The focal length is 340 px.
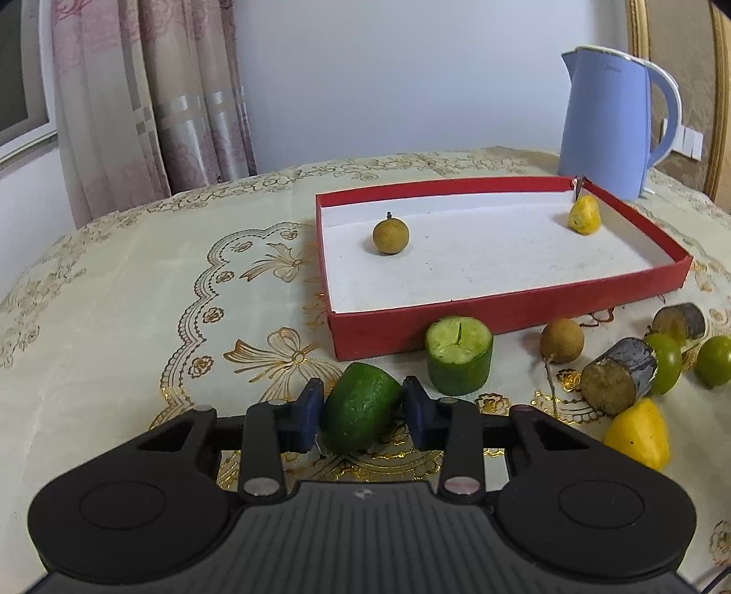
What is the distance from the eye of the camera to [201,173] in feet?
2.503

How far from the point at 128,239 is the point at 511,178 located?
48.7 centimetres

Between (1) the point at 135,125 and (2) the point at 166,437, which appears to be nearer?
(2) the point at 166,437

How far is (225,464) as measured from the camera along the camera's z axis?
0.468ft

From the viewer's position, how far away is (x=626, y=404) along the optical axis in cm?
13.0

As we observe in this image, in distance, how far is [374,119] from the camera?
41.07 inches

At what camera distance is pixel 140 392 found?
18.1 centimetres

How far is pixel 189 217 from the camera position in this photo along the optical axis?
40.1 centimetres

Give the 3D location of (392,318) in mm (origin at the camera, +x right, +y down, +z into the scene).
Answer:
(15, 7, 176)

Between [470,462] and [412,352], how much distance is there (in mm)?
129

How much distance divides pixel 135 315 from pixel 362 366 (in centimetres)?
22.1

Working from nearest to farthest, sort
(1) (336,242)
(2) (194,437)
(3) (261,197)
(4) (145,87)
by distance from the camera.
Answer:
(2) (194,437)
(1) (336,242)
(3) (261,197)
(4) (145,87)

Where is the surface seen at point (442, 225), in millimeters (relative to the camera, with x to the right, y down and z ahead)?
(75, -75, 315)

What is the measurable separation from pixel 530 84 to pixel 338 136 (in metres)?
0.692

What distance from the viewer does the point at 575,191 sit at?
0.349m

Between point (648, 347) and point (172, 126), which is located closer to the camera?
point (648, 347)

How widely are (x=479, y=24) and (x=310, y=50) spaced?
564mm

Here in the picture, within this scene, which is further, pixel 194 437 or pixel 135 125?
pixel 135 125

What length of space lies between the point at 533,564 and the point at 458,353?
119mm

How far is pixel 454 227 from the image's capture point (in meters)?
0.311

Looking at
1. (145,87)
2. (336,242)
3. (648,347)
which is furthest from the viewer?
(145,87)

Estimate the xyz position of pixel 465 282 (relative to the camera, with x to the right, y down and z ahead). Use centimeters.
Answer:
(7.5, -1.6, 24.3)

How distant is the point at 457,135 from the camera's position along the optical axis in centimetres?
102.5
